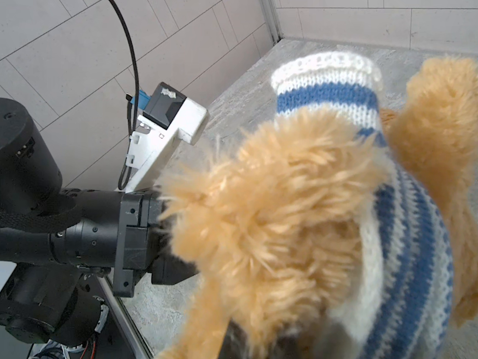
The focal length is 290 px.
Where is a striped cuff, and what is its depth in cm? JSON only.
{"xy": [332, 79], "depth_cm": 9.6}
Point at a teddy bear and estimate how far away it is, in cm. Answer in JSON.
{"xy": [332, 173], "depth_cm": 7.8}
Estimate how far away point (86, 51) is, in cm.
61.6
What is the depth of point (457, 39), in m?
0.584
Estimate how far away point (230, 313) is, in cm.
7.7
